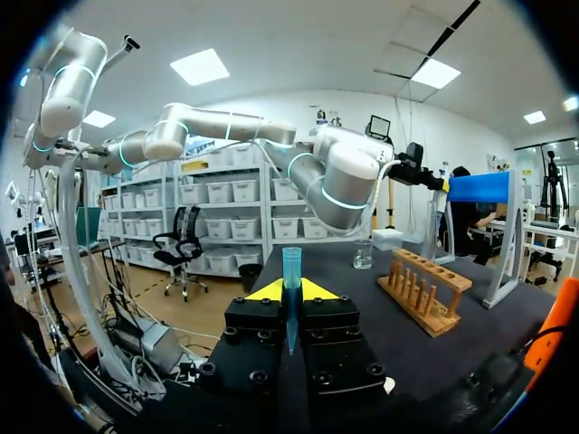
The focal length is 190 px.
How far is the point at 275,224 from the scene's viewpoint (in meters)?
2.037

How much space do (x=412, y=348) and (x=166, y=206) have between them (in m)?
2.727

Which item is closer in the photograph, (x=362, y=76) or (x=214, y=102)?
(x=362, y=76)

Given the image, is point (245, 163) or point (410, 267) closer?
point (410, 267)

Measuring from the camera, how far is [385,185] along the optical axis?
243.5 centimetres

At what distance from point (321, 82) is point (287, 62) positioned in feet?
2.146

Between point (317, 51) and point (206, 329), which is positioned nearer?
point (206, 329)

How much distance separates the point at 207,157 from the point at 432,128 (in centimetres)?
352.6

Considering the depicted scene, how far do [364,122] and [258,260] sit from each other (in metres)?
2.382

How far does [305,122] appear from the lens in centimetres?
248.6

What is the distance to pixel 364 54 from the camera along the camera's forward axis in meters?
1.548

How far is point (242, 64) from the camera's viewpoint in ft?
5.807

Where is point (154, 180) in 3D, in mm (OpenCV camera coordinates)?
(-2004, -446, 2196)

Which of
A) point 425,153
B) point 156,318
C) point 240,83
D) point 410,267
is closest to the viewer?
point 410,267

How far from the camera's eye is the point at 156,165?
207.0 cm

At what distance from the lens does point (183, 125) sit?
1.611ft

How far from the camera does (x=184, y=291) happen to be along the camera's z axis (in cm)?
160.5

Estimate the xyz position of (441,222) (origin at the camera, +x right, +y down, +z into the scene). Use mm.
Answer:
(1399, 109, 1398)

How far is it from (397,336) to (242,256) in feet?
6.736

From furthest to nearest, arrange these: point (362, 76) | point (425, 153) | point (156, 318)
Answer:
1. point (425, 153)
2. point (362, 76)
3. point (156, 318)

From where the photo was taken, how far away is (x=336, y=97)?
8.019 ft

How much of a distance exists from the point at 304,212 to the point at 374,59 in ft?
7.154

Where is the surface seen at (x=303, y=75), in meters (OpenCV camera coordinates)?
(0.136, -1.825, 2.095)
